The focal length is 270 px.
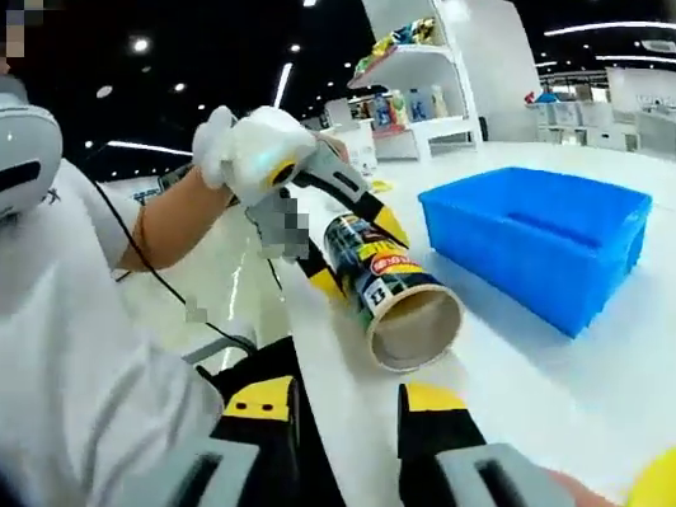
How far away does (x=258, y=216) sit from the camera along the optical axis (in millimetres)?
239

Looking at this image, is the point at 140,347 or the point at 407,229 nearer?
the point at 140,347

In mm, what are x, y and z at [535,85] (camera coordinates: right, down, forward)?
(2341, -2044, 2079)

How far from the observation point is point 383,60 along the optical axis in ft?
3.287

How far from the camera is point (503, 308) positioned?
0.631 feet

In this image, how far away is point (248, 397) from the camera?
84mm

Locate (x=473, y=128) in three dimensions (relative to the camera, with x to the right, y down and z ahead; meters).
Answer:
(0.638, -0.599, 1.061)

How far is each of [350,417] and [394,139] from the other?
4.029 ft

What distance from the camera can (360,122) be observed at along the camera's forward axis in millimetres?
1077

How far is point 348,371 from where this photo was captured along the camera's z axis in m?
0.192

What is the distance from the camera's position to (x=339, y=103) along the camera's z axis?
595.2cm

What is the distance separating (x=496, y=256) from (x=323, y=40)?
4481 millimetres

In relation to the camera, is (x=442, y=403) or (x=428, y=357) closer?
(x=442, y=403)

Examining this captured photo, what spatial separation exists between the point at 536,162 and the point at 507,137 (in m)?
1.844

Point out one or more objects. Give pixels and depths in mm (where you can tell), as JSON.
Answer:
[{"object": "box", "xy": [544, 239], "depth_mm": 135}, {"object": "can", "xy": [394, 292], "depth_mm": 162}, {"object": "lid", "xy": [665, 487]}]

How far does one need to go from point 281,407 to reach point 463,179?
1.069 ft

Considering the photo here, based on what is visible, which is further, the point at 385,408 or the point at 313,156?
the point at 313,156

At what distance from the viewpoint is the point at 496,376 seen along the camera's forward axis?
0.140 metres
